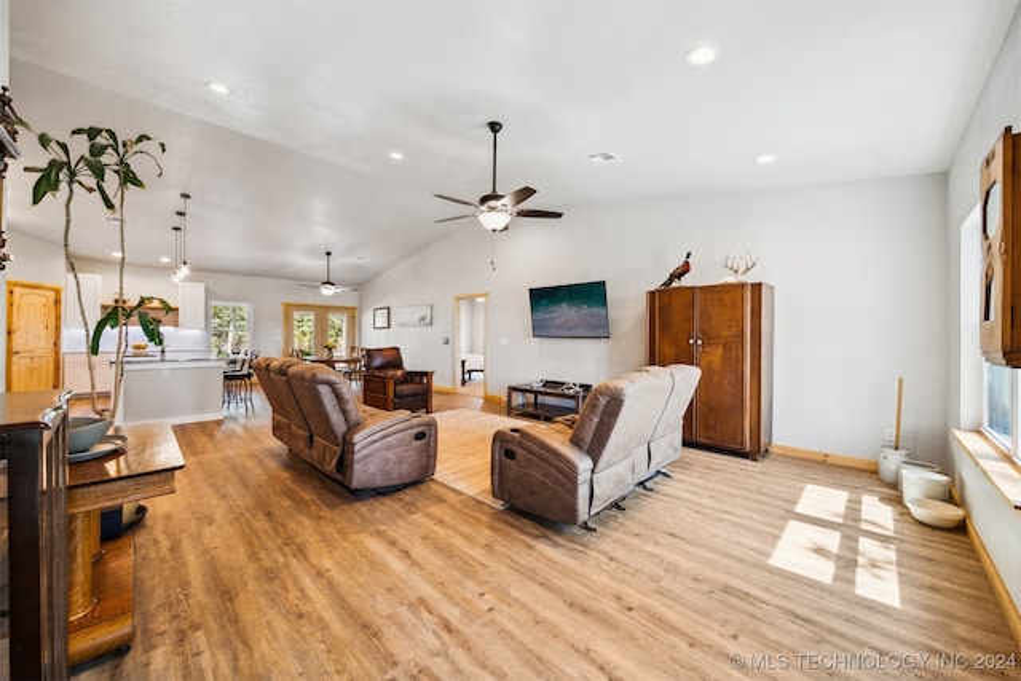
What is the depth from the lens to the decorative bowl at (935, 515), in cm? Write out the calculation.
Edges: (906, 506), (965, 518)
Real span across the view ≈ 39.2 cm
Apparent span = √((965 − 906)² + (518 − 506)²) = 60 px
Focal length ≈ 410 px
Distance = focal length × real span / apparent span = 410 × 39.2 / 60 = 267.9 cm
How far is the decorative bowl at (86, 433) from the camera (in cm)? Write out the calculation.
Edges: (67, 427), (110, 427)
Real span across the view ≈ 17.3 cm
Apparent span = 110 − 67 = 43 px
Distance = focal length × real span / apparent span = 410 × 17.3 / 43 = 165.0 cm
